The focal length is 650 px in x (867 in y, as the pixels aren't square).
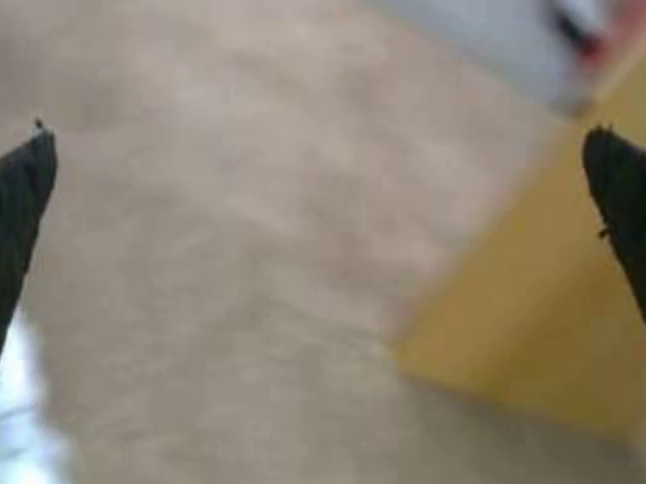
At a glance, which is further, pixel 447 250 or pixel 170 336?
pixel 447 250

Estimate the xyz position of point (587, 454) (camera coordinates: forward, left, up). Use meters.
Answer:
(0.759, -0.288, -0.173)

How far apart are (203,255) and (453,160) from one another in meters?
0.467

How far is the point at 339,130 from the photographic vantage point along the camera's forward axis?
799 millimetres

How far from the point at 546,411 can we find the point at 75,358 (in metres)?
0.517

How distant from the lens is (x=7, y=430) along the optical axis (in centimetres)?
37.5

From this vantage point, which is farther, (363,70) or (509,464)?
(363,70)

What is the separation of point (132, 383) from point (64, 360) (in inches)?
1.96

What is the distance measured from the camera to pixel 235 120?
0.693m

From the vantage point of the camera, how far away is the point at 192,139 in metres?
0.638

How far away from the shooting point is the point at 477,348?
25.96 inches

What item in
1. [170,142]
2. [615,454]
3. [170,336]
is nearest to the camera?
[170,336]

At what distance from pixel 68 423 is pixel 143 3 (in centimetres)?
40.8

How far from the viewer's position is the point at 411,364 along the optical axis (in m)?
0.655

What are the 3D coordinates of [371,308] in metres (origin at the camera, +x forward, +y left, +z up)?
(0.668, -0.046, -0.049)

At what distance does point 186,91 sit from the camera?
26.61 inches

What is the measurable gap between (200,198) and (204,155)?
0.156ft

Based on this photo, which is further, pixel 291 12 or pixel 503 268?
pixel 291 12

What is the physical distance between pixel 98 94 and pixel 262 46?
0.827 ft

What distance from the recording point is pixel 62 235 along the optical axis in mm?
496

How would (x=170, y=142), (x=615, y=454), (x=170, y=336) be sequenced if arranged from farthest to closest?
(x=615, y=454) > (x=170, y=142) > (x=170, y=336)

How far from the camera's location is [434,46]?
109.5 centimetres

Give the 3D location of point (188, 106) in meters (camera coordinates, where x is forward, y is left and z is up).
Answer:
(0.665, 0.142, 0.108)
